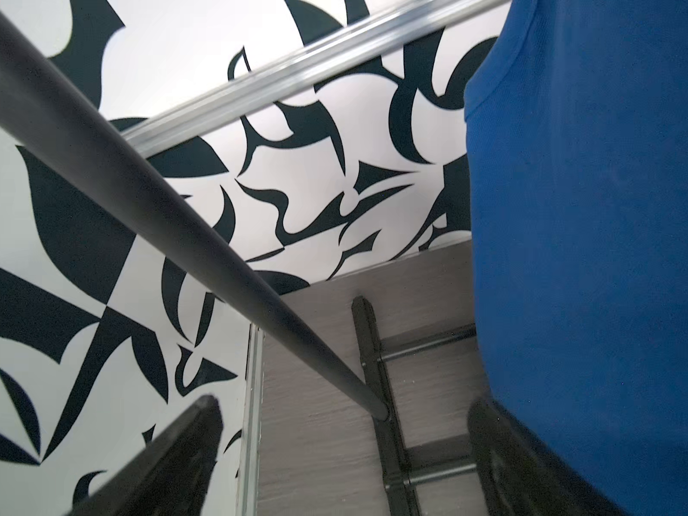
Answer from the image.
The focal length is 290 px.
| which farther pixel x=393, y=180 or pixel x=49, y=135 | pixel x=393, y=180 |
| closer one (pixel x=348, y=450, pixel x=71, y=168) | pixel x=71, y=168 |
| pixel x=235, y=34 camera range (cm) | 31.0 |
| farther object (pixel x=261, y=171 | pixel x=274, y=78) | pixel x=261, y=171 |
